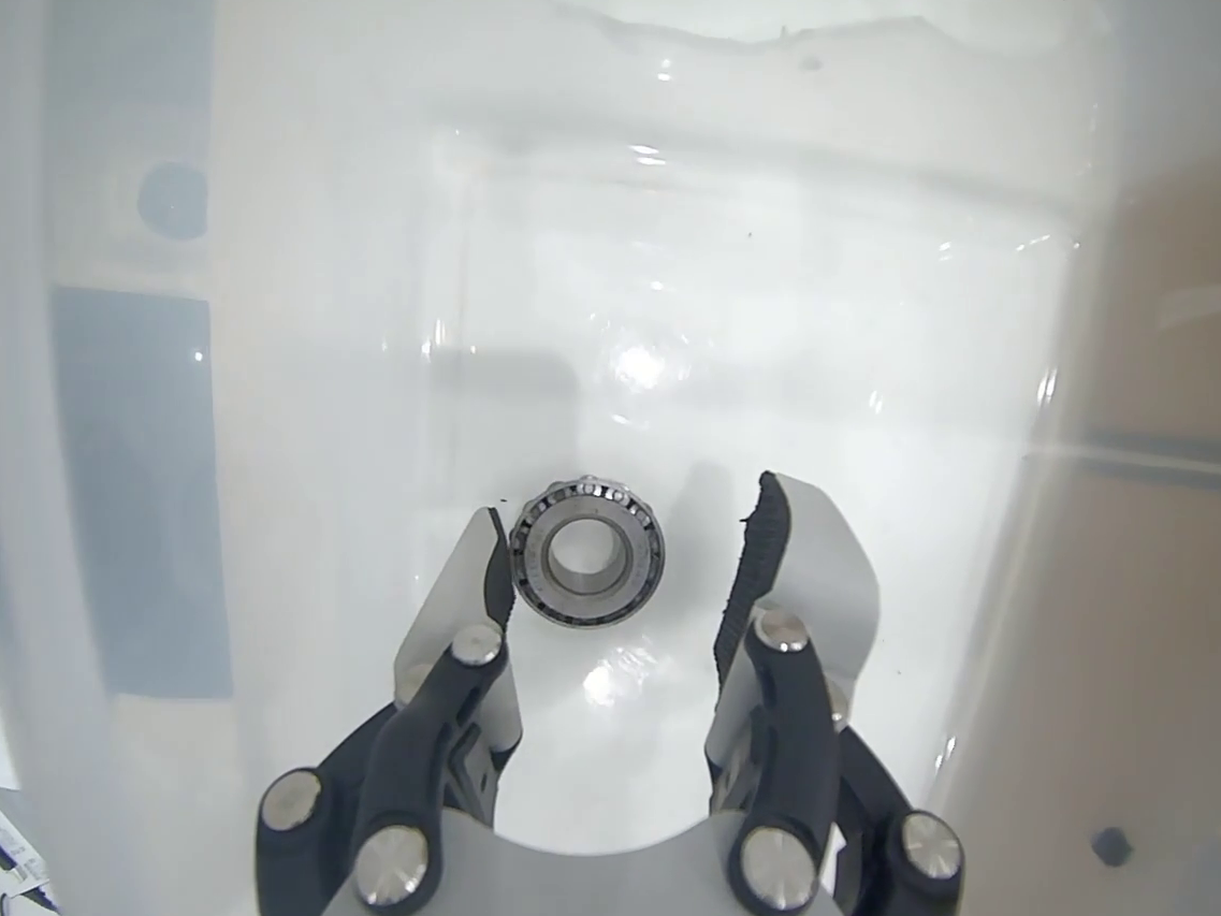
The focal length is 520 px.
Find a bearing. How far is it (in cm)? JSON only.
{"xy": [587, 564], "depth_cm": 14.1}
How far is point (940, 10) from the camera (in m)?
0.116
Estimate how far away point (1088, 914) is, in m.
0.114
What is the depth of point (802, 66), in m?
0.118
